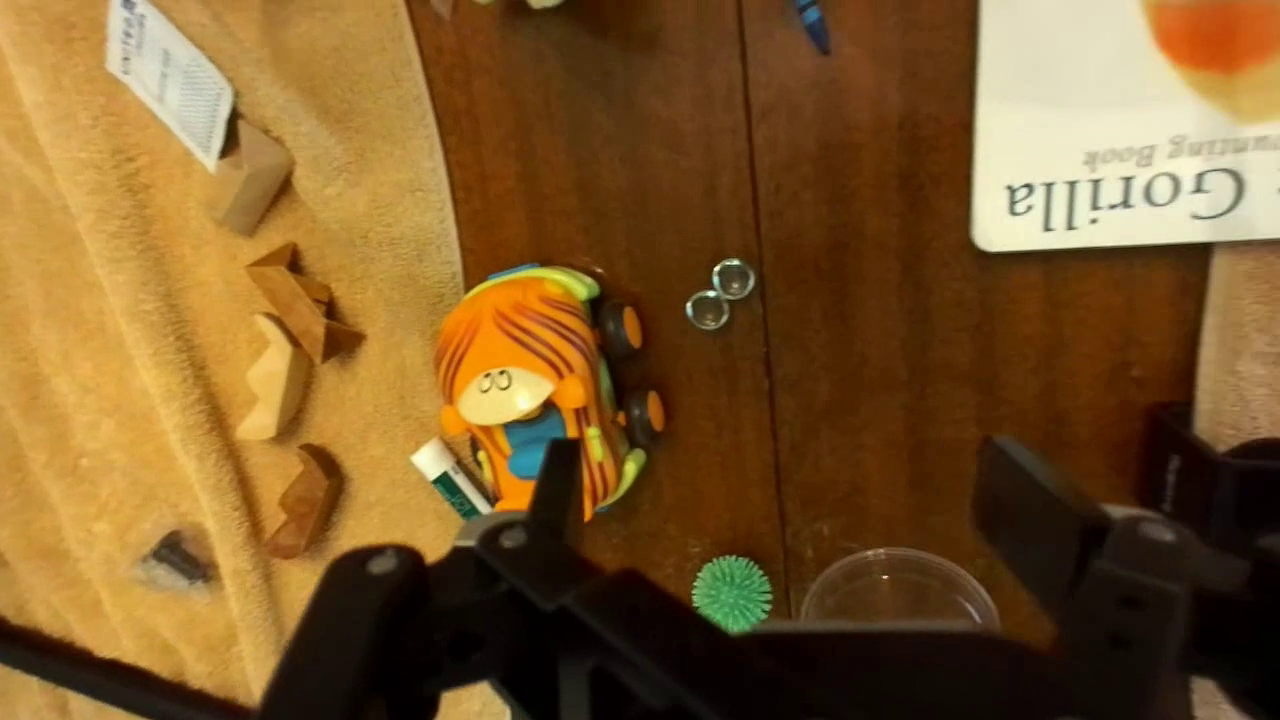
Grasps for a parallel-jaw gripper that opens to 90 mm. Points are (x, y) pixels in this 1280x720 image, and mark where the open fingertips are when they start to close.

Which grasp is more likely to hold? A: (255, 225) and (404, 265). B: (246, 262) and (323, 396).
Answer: B

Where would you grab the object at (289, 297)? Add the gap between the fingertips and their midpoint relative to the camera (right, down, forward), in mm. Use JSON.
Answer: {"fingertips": [[245, 313], [386, 365]], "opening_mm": 86, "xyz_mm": [-176, -14, 393]}

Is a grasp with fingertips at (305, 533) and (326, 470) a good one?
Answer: No

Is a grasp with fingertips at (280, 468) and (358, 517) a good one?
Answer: Yes

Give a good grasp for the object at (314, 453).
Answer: [[283, 481], [350, 518]]

